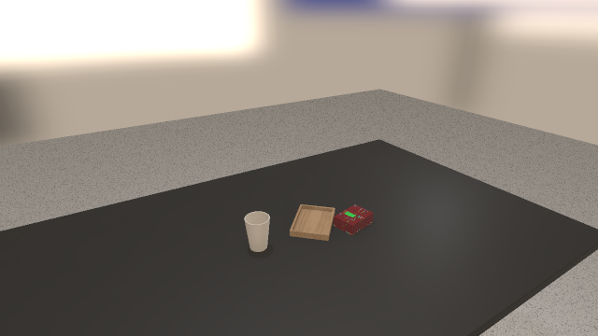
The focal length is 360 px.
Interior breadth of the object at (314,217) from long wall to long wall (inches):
4.1
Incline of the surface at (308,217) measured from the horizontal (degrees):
0
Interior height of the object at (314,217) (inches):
0.5
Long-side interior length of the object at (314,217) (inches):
5.8
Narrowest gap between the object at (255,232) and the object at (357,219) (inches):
8.5
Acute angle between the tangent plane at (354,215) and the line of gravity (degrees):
90
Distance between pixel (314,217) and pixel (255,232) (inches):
9.8
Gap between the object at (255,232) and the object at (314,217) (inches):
2.9
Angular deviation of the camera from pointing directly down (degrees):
66
